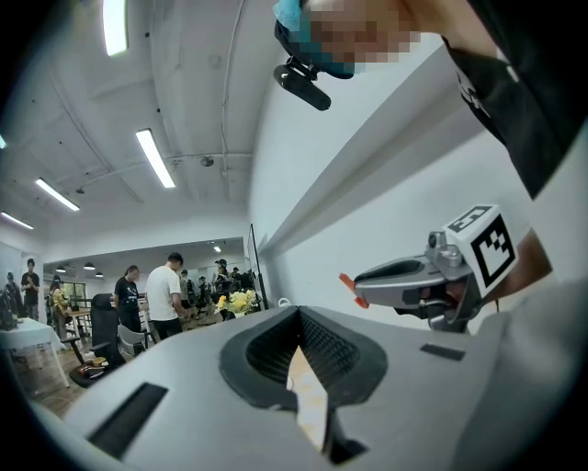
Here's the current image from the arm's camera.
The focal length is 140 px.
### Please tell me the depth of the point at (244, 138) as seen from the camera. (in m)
1.754 metres

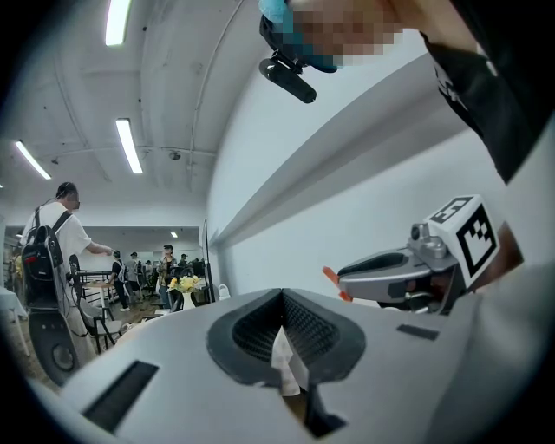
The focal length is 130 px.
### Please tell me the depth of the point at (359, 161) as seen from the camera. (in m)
0.400 metres

